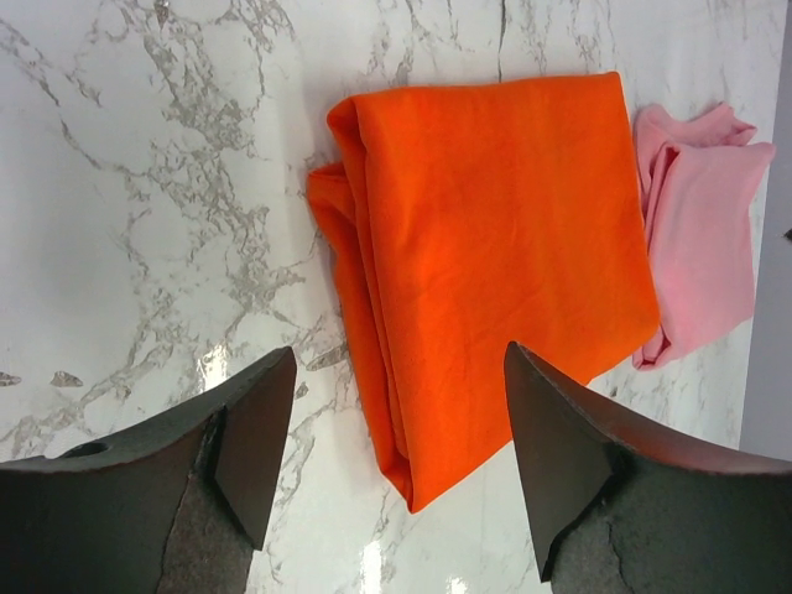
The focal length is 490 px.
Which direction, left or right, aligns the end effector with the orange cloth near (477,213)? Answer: right
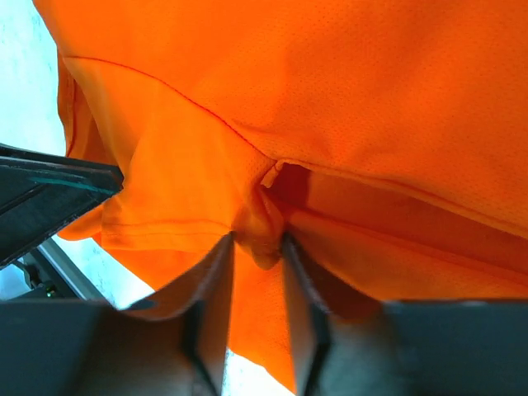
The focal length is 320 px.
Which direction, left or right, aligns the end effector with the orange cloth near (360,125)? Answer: right
